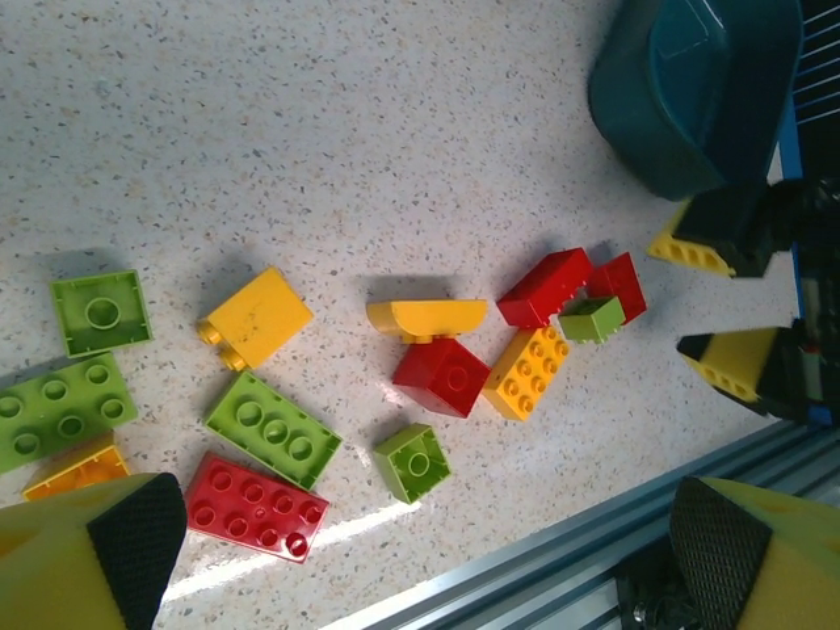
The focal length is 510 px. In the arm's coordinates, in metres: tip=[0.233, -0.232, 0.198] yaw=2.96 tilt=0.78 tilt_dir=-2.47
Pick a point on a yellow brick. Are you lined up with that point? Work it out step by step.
Yellow brick: pixel (415, 320)
Spot straight below the gripper: (226, 414)
Error right in the picture ≈ 0.092 m
Error up in the picture ≈ 0.047 m
Picture right, in the arm's axes = (cos(yaw), sin(yaw)) = (cos(2.96), sin(2.96)) = (-0.984, 0.181)
Picture up, in the arm's axes = (-sin(yaw), cos(yaw)) = (-0.181, -0.984)
Move = error right · picture right + error up · picture up = 0.092 · (-0.984, 0.181) + 0.047 · (-0.181, -0.984) = (-0.099, -0.030) m
New position = tip + move = (0.233, -0.232) + (-0.099, -0.030) = (0.134, -0.262) m
Distance to move = √((-0.099)² + (-0.030)²) = 0.103 m
Lined up (within 0.02 m)? 0.103 ≥ 0.02, so no
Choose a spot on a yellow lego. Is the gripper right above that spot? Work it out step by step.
Yellow lego: pixel (260, 318)
Spot straight below the gripper: (226, 414)
Error right in the picture ≈ 0.009 m
Error up in the picture ≈ 0.045 m
Picture right, in the arm's axes = (cos(yaw), sin(yaw)) = (cos(2.96), sin(2.96)) = (-0.984, 0.181)
Picture up, in the arm's axes = (-sin(yaw), cos(yaw)) = (-0.181, -0.984)
Move = error right · picture right + error up · picture up = 0.009 · (-0.984, 0.181) + 0.045 · (-0.181, -0.984) = (-0.017, -0.043) m
New position = tip + move = (0.233, -0.232) + (-0.017, -0.043) = (0.216, -0.275) m
Distance to move = √((-0.017)² + (-0.043)²) = 0.046 m
Lined up (within 0.02 m)? 0.046 ≥ 0.02, so no
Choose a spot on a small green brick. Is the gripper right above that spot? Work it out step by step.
Small green brick: pixel (410, 458)
Spot straight below the gripper: (226, 414)
Error right in the picture ≈ 0.094 m
Error up in the picture ≈ -0.027 m
Picture right, in the arm's axes = (cos(yaw), sin(yaw)) = (cos(2.96), sin(2.96)) = (-0.984, 0.181)
Picture up, in the arm's axes = (-sin(yaw), cos(yaw)) = (-0.181, -0.984)
Move = error right · picture right + error up · picture up = 0.094 · (-0.984, 0.181) + (-0.027) · (-0.181, -0.984) = (-0.088, 0.044) m
New position = tip + move = (0.233, -0.232) + (-0.088, 0.044) = (0.145, -0.188) m
Distance to move = √((-0.088)² + 0.044²) = 0.098 m
Lined up (within 0.02 m)? 0.098 ≥ 0.02, so no
